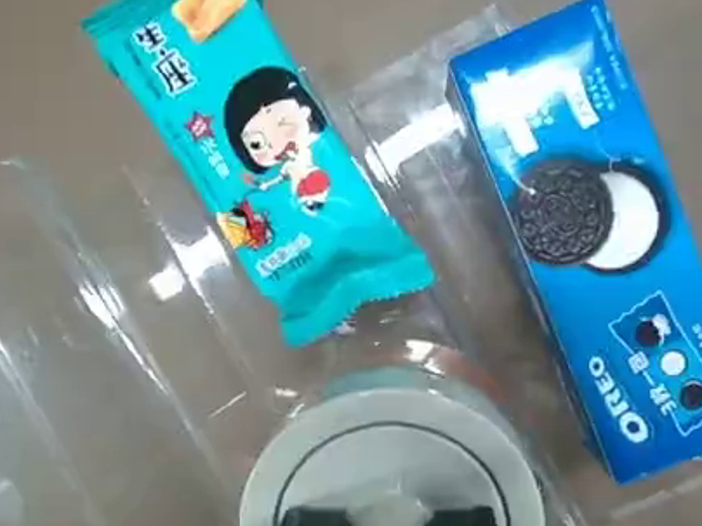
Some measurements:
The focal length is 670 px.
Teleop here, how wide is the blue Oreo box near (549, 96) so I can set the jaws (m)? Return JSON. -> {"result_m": 0.063}
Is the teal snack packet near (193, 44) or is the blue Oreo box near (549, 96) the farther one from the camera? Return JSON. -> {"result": "blue Oreo box"}
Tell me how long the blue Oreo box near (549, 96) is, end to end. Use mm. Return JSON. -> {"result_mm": 172}
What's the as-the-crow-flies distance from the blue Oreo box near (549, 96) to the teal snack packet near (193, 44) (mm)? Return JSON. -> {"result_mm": 121}
